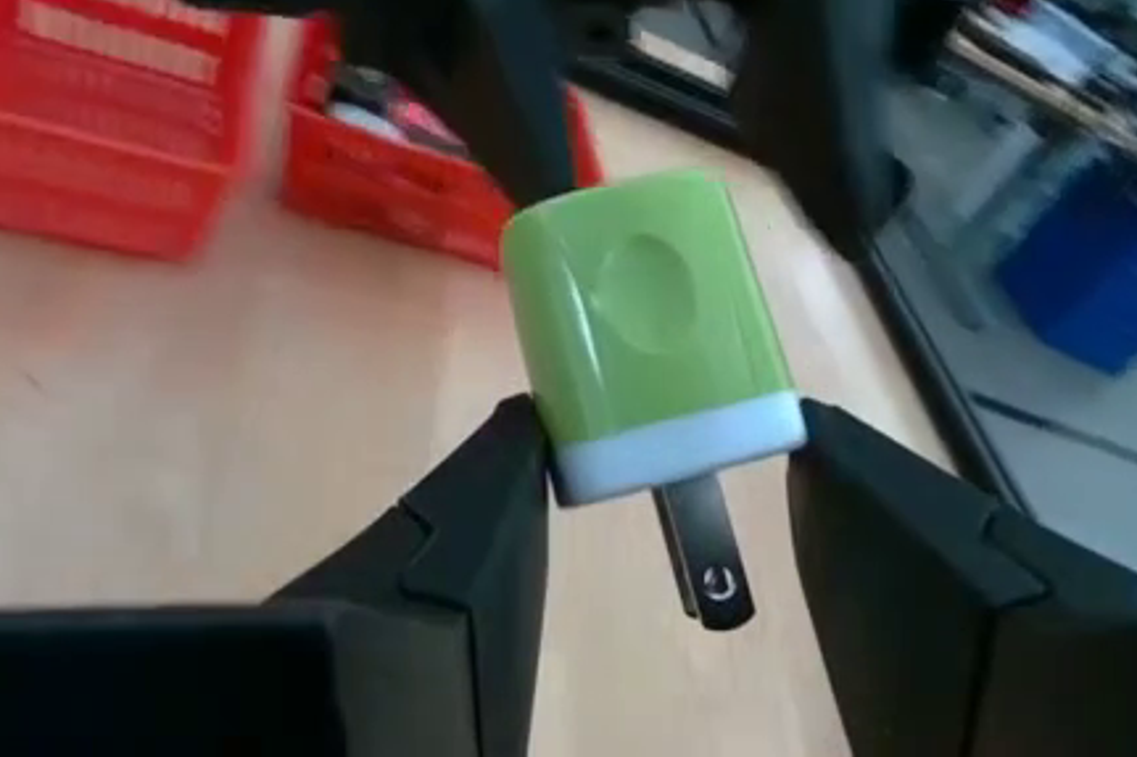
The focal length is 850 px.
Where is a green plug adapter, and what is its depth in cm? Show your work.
Pixel: (663, 389)
Endpoints: (613, 185), (685, 477)
Size in the image = √((685 - 613)² + (477 - 185)²) = 301 px
Actual size ≈ 3.3 cm
Depth = focal length × actual size / size in the image = 850 × 3.3 / 301 = 9.3 cm
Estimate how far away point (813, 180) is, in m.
0.146
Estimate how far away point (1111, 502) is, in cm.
233.2
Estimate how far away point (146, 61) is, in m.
0.400
